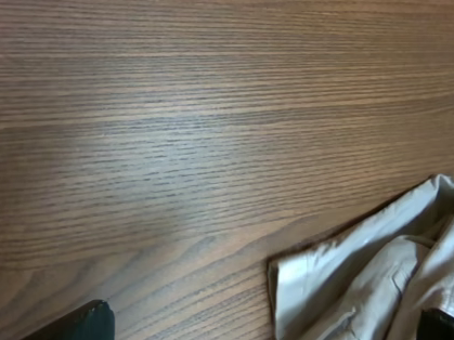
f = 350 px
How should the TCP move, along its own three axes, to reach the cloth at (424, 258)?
Right by 6.0 inches; down by 5.2 inches; forward by 8.3 inches.

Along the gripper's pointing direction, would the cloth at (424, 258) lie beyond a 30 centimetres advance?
No.

